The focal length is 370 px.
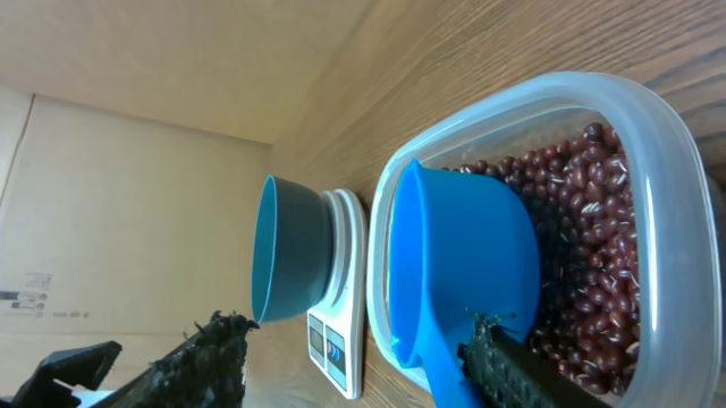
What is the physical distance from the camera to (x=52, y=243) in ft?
3.090

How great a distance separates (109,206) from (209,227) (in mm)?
266

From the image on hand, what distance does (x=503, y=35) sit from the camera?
247 mm

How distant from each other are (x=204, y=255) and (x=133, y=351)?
1.075ft

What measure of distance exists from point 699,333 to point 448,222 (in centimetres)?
6.9

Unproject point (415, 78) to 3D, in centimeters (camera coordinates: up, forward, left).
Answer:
(11.9, 35.3, -5.3)

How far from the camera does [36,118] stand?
0.914 metres

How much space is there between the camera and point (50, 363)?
41.3 centimetres

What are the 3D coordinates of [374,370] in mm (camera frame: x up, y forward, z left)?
(-162, 354, -14)

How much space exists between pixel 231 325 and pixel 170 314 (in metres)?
1.178

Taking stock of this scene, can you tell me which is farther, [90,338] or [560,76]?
[90,338]

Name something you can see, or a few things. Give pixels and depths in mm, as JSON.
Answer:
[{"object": "scoop", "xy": [455, 261], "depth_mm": 125}]

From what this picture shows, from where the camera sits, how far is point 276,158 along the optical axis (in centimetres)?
107.9

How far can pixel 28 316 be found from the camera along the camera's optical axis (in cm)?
93.0

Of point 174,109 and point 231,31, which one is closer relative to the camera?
point 231,31

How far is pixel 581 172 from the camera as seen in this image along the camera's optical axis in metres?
0.136

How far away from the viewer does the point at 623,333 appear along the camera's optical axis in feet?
0.383

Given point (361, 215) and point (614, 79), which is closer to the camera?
point (614, 79)
